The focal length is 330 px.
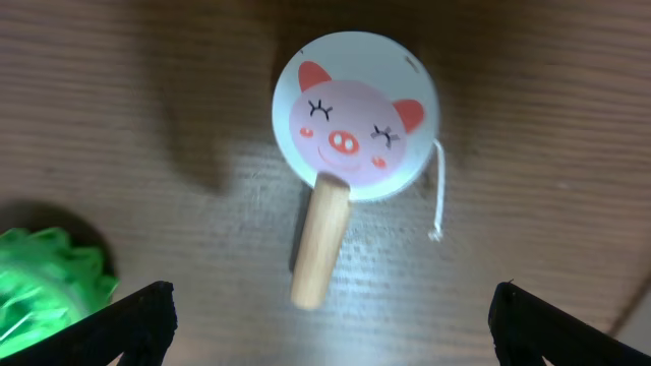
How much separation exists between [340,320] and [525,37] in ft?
0.444

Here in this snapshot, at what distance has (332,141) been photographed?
0.323 feet

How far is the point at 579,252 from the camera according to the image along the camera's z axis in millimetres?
142

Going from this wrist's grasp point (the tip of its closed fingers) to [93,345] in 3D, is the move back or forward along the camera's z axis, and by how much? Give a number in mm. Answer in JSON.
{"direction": "back", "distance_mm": 31}

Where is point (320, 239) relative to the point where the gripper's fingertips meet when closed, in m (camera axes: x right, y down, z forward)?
(-0.002, -0.015, 0.018)

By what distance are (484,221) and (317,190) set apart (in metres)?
0.073

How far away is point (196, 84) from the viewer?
107 millimetres

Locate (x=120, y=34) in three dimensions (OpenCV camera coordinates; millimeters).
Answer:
(-63, -46, 100)

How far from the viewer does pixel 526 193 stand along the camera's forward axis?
12.9cm

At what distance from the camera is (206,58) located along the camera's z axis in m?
0.104

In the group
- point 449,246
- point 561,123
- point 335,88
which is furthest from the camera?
point 449,246

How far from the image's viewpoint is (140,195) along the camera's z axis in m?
0.124

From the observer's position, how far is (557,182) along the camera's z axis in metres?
0.127

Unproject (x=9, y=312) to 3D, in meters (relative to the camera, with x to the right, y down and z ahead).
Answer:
(-0.112, 0.045, 0.115)

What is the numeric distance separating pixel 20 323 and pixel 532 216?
19.6 cm

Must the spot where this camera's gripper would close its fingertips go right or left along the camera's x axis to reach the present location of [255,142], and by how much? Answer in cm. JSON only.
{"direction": "left", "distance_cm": 2.5}

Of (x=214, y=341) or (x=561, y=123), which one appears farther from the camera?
(x=214, y=341)

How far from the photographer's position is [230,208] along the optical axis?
0.419 feet

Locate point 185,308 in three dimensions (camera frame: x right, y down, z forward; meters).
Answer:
(-0.065, 0.057, 0.150)

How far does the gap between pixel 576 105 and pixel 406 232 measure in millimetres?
75

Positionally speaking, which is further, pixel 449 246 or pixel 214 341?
pixel 214 341

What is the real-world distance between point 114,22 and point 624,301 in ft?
0.778

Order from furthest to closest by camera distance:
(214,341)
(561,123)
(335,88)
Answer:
(214,341), (561,123), (335,88)

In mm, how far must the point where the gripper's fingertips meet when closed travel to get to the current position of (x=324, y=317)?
66

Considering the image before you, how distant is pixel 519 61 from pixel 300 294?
0.369 ft

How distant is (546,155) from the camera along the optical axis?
0.399 feet

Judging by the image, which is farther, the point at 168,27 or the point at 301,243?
the point at 301,243
